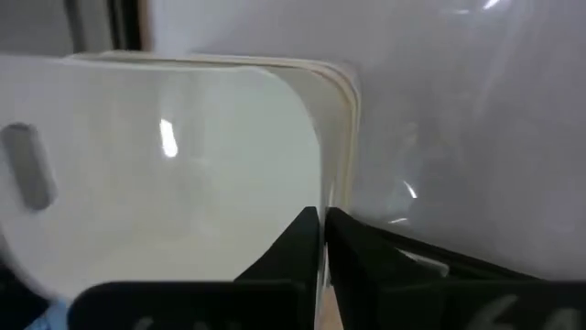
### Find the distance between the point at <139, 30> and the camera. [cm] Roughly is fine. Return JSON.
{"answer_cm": 28}

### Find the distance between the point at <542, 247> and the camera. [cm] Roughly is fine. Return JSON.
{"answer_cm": 25}

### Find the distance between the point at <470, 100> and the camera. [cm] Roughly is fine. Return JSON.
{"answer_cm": 22}

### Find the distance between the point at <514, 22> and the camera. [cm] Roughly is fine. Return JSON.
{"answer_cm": 19}

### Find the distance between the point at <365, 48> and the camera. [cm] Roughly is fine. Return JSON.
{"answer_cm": 23}

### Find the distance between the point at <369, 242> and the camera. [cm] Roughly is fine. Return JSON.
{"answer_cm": 8}

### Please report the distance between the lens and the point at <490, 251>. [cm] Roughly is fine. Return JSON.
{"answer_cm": 26}

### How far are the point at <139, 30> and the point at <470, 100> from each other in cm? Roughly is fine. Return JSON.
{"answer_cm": 30}

